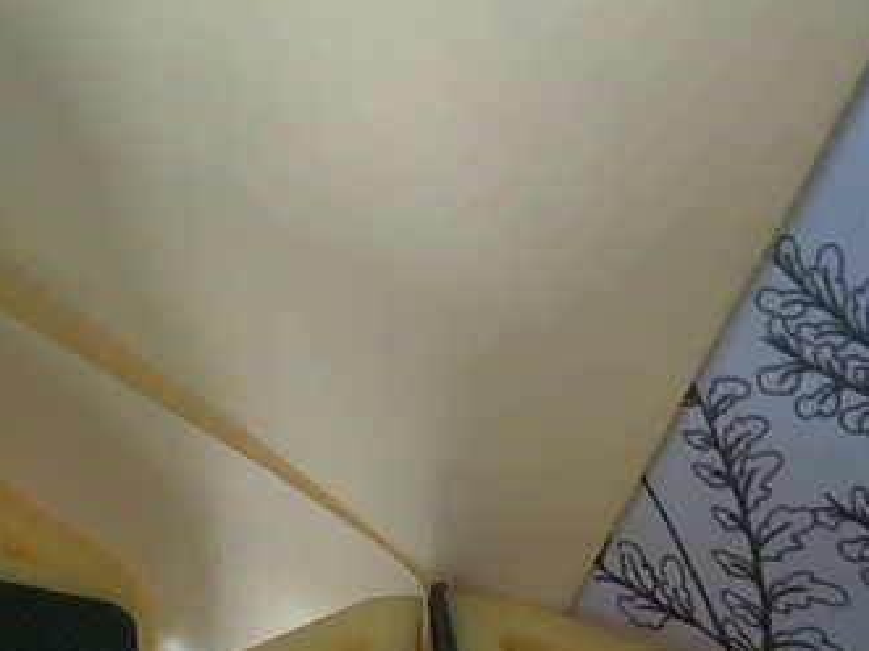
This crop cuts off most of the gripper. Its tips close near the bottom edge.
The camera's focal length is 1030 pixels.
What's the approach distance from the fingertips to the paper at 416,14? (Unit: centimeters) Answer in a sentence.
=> The approach depth from the fingertips to the paper at 416,14 is about 0.9 cm.
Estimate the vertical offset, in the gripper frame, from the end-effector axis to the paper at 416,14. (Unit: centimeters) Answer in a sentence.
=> The up/down move of the end effector in its own frame that lines it up with the paper at 416,14 is 5.5 cm up.
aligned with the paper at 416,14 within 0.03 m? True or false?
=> false
